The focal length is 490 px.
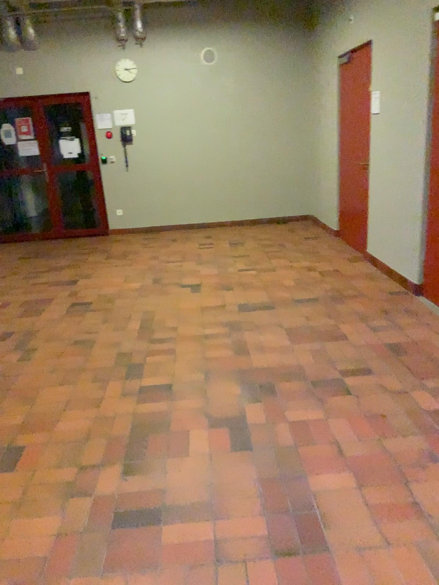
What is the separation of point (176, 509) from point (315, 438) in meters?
0.76

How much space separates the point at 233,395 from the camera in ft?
9.14

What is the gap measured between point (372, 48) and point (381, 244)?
1.91m

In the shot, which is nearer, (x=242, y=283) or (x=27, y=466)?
(x=27, y=466)

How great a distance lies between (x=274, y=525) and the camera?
1849 millimetres

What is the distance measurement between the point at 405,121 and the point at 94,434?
3.46 meters

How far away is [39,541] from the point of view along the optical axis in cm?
185

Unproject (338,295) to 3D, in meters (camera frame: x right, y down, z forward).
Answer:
(1.05, 0.08, 4.28)

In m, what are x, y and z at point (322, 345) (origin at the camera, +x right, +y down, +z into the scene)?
(0.71, 0.40, 3.33)

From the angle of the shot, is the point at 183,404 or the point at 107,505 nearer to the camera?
the point at 107,505

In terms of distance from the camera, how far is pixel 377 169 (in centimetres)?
482

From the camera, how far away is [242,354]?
129 inches

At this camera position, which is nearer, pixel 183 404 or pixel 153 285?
pixel 183 404

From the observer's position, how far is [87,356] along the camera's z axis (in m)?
3.39

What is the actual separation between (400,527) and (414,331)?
189cm

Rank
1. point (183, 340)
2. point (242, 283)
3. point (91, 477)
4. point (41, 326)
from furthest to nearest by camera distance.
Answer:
point (242, 283) → point (41, 326) → point (183, 340) → point (91, 477)

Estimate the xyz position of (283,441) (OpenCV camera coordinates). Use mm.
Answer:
(313, 745, 2344)

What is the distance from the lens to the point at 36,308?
4.43 metres

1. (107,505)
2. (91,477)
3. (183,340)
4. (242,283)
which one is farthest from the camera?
(242,283)

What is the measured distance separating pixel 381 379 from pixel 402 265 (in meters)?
1.79

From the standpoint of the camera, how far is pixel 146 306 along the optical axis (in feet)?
14.1

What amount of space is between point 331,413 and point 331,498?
0.62m

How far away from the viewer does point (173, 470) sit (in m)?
2.20
